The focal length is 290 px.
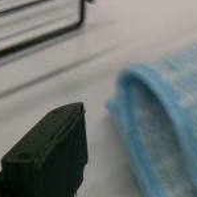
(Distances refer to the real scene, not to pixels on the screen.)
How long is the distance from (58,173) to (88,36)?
141 mm

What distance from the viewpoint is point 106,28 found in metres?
0.209

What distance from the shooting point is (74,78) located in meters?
0.185

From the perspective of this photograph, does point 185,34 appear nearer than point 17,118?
No

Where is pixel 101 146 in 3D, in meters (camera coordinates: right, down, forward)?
(0.002, 0.026, 0.162)

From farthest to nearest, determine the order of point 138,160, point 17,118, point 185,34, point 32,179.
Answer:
point 185,34 > point 17,118 > point 138,160 > point 32,179

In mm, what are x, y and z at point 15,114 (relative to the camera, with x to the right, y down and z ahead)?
(-45, 9, 171)

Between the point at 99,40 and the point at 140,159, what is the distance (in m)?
0.095

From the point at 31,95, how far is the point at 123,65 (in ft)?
0.198

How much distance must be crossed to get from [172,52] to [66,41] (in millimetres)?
73

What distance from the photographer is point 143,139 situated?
0.145 m

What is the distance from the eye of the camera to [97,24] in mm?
210

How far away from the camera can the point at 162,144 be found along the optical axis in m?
0.143

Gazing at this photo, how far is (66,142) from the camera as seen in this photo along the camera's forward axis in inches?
3.22

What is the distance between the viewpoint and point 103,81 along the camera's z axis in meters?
0.184

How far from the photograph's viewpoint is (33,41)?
199mm

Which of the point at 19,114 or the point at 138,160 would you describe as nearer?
the point at 138,160

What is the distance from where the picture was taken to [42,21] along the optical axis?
0.686ft

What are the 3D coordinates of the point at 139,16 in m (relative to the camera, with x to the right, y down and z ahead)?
(0.031, -0.062, 0.217)

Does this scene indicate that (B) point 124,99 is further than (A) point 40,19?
No

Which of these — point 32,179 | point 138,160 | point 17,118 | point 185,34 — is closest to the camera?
point 32,179

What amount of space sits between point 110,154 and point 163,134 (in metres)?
0.033

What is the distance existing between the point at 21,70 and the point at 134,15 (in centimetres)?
9.1
